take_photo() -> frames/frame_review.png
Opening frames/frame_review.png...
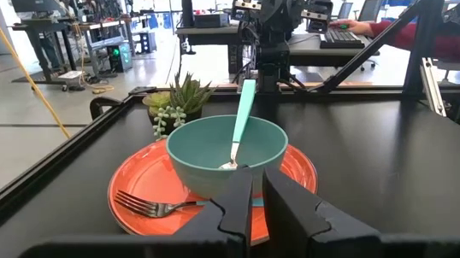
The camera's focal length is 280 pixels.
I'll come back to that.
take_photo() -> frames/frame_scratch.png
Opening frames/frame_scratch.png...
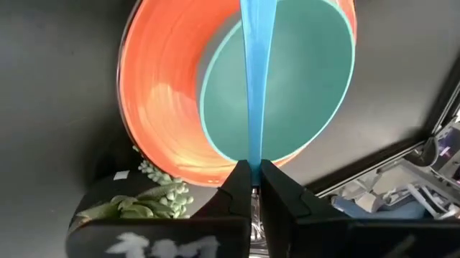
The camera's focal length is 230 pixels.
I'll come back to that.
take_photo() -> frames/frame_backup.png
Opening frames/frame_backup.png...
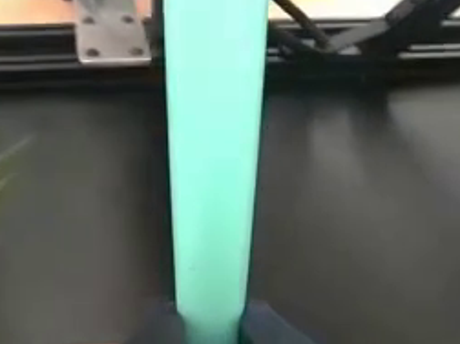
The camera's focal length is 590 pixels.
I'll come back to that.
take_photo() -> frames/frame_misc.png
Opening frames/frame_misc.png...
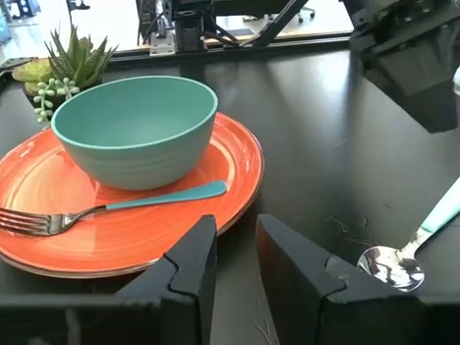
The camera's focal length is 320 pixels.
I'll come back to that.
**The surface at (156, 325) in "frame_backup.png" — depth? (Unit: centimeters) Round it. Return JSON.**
{"result_cm": 9}

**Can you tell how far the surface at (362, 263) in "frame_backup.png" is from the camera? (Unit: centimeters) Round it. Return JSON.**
{"result_cm": 31}

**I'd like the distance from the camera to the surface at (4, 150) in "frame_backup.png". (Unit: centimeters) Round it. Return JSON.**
{"result_cm": 35}

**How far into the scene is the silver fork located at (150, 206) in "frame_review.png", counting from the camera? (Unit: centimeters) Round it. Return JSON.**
{"result_cm": 33}

